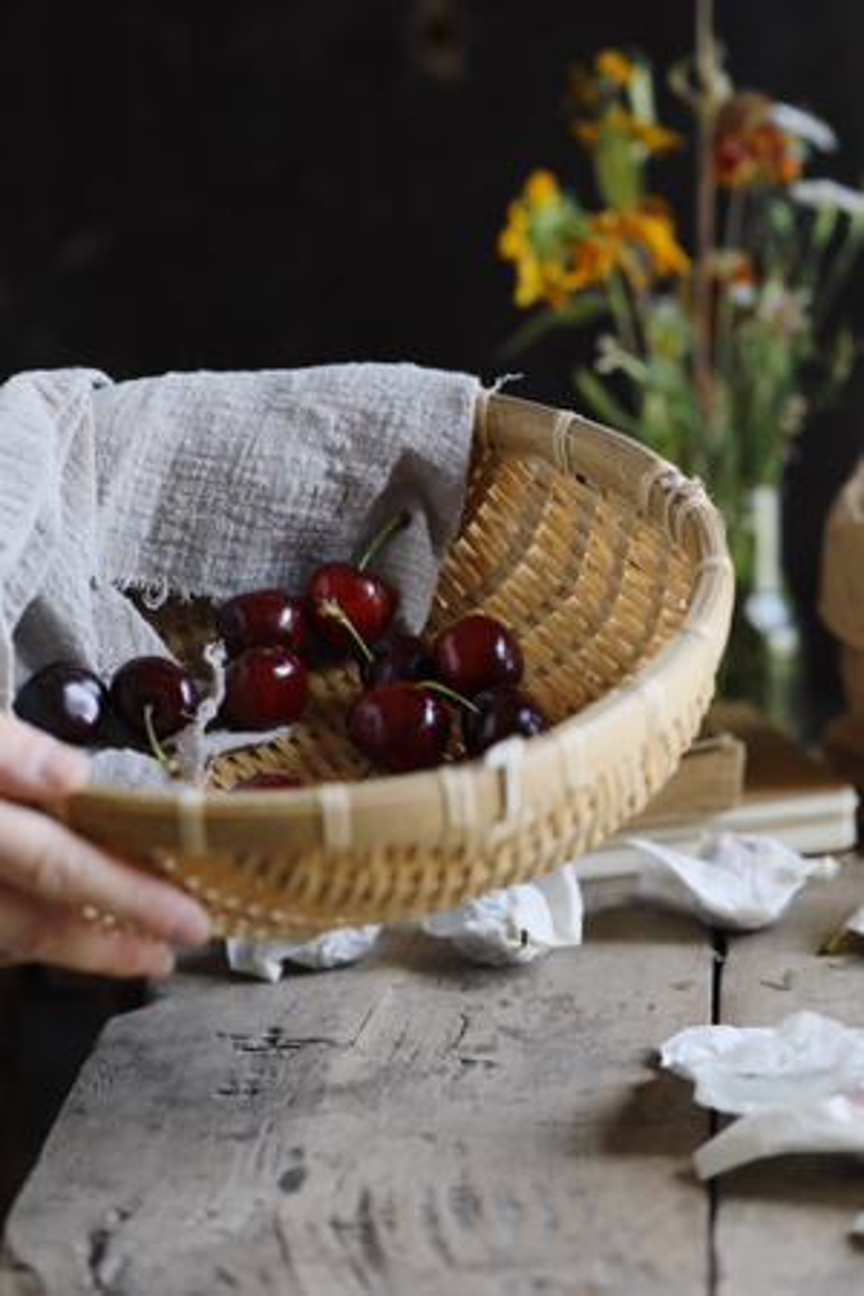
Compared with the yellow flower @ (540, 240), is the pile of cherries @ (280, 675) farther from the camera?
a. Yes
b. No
b
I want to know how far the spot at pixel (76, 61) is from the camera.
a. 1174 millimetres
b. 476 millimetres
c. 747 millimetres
a
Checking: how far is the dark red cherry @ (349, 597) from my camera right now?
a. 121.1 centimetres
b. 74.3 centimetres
b
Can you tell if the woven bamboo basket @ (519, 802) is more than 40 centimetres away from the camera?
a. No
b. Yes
b
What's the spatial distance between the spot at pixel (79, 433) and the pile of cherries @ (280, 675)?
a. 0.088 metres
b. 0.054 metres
a
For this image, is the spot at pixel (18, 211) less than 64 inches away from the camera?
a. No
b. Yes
b
